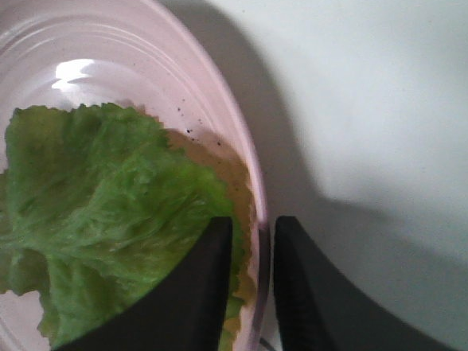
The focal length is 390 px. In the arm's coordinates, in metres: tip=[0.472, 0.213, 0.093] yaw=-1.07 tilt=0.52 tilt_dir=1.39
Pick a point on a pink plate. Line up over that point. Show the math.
Pink plate: pixel (85, 40)
Going straight down, the gripper lands at: (261, 242)
Gap right in the image ≈ -0.090 m
Gap up in the image ≈ 0.073 m
Image right, in the arm's axes = (cos(yaw), sin(yaw)) = (cos(-1.07), sin(-1.07)) = (0.480, -0.877)
Image up, in the arm's axes = (-sin(yaw), cos(yaw)) = (0.877, 0.480)
Move = gap right * image right + gap up * image up = -0.090 * (0.480, -0.877) + 0.073 * (0.877, 0.480) = (0.021, 0.114) m
Target = tip + move = (0.472, 0.213) + (0.021, 0.114) = (0.493, 0.327) m
Distance to move = sqrt(0.021^2 + 0.114^2) = 0.116 m
Lined up before the move (within 0.02 m)? 0.116 >= 0.02, so no
